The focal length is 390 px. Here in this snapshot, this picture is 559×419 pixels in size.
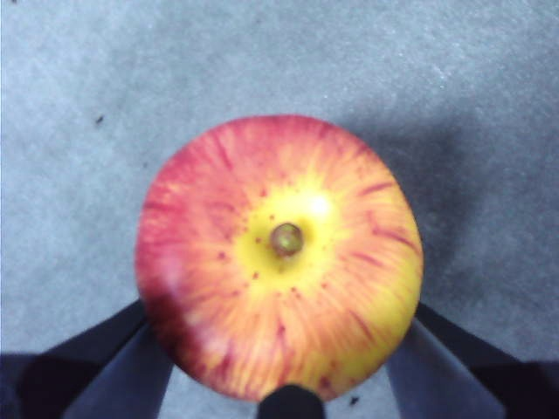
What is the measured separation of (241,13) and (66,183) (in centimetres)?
9.5

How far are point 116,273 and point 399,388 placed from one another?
0.107 m

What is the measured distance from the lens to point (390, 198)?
8.7 cm

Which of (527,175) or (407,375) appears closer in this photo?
(407,375)

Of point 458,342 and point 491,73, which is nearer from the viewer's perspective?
point 458,342

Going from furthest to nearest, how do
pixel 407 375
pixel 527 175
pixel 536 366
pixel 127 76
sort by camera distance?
pixel 127 76 > pixel 527 175 > pixel 407 375 > pixel 536 366

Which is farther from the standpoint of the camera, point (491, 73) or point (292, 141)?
point (491, 73)

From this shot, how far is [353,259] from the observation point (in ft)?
0.275

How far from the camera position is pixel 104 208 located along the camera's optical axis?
153 mm

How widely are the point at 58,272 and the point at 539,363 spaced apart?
0.520 feet

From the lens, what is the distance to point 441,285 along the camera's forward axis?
13.0 cm

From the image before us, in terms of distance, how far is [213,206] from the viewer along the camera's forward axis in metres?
0.086

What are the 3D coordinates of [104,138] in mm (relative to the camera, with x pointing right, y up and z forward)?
(-71, 28, 155)

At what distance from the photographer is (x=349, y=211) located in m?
0.086

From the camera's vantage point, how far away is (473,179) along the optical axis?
0.130m

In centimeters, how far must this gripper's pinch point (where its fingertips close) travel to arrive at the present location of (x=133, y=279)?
6.0

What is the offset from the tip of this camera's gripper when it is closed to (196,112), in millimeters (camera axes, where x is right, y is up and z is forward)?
(-34, 62, 16)

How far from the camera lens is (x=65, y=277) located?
154 millimetres

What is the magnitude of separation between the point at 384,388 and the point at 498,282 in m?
0.050

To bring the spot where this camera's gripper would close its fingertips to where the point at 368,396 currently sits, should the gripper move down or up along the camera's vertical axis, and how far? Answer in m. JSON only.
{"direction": "down", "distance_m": 0.037}

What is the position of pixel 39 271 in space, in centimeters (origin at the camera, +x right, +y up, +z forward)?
(-9.7, -2.5, 15.6)

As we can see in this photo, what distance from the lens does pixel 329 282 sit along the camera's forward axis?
0.083 metres

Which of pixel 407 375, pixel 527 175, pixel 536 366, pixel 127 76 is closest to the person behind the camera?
pixel 536 366

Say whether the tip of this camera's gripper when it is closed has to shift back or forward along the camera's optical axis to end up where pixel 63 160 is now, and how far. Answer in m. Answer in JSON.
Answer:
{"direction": "forward", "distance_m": 0.024}

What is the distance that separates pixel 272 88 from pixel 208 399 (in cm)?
11.4

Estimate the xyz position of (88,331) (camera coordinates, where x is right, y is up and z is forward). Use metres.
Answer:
(-0.045, -0.028, 0.089)
